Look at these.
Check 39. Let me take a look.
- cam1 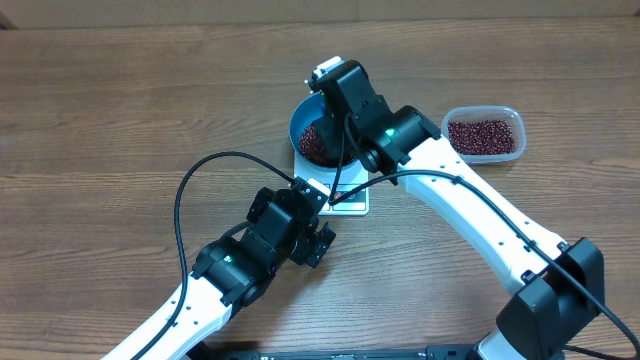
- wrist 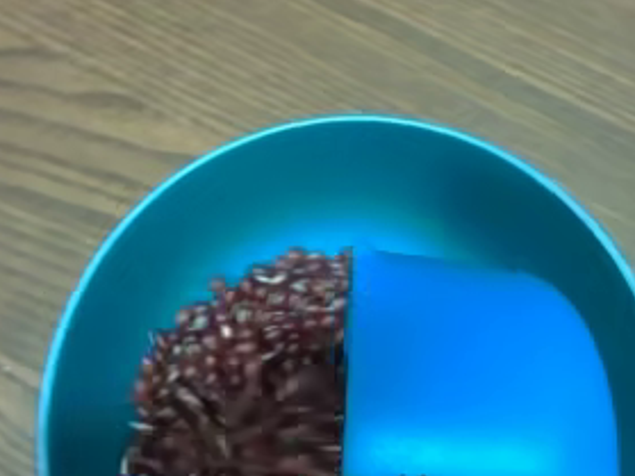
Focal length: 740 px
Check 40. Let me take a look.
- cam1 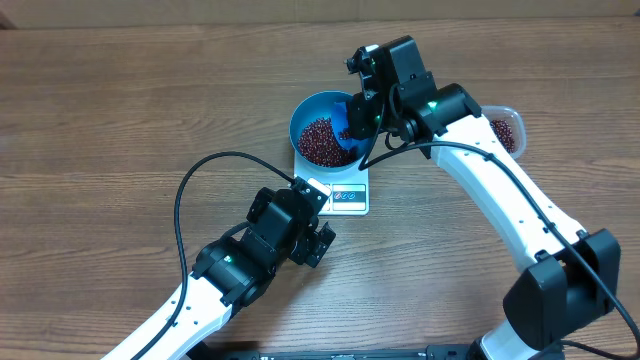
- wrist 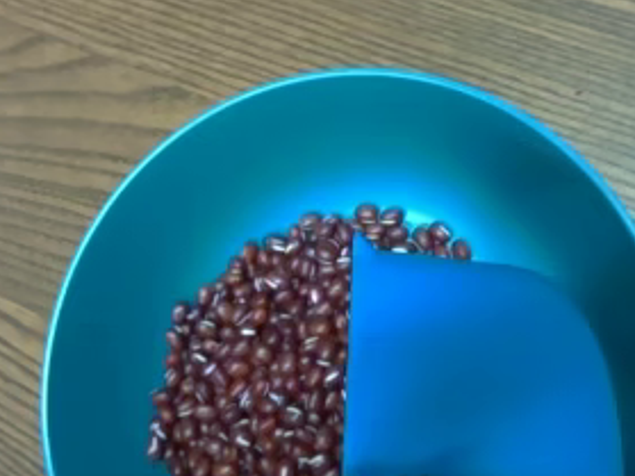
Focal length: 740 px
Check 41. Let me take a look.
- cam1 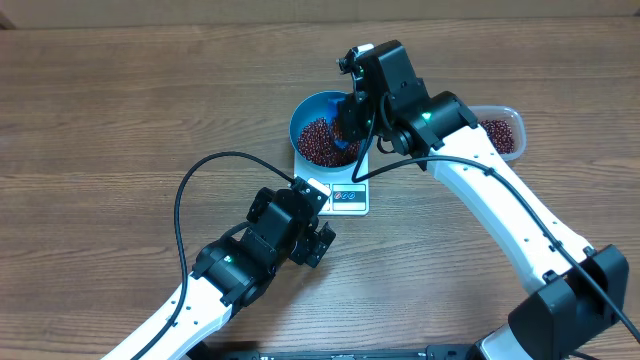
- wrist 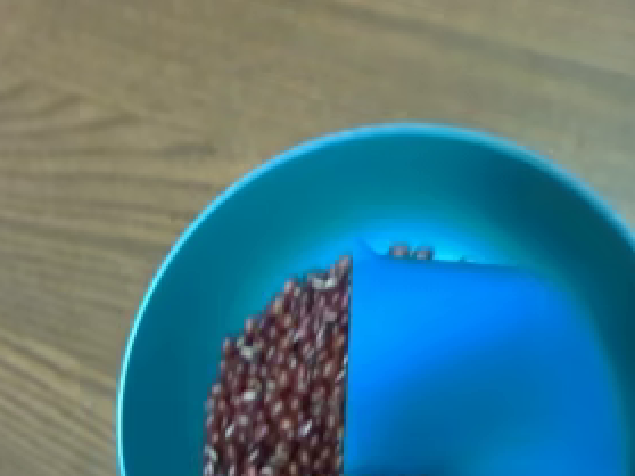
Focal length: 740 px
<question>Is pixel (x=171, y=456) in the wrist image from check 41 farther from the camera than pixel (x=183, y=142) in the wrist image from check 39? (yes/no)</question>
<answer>no</answer>
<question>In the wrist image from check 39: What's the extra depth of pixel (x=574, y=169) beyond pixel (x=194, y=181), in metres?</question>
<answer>approx. 0.112 m</answer>
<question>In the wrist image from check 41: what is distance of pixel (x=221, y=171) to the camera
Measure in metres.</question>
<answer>approx. 0.354 m</answer>
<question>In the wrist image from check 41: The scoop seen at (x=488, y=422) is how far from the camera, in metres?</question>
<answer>approx. 0.105 m</answer>
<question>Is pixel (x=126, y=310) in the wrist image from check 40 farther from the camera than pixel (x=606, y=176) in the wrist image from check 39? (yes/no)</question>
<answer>no</answer>
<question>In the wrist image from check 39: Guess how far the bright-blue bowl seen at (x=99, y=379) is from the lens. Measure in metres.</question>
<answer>approx. 0.211 m</answer>
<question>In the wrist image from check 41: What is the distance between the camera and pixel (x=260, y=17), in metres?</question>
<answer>approx. 0.374 m</answer>
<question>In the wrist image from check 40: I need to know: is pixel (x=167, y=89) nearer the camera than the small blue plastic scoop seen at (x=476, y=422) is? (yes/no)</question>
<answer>no</answer>
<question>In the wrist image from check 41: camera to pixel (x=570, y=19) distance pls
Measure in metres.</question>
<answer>approx. 0.336 m</answer>
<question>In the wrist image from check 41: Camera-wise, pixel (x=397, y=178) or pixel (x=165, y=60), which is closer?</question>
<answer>pixel (x=397, y=178)</answer>
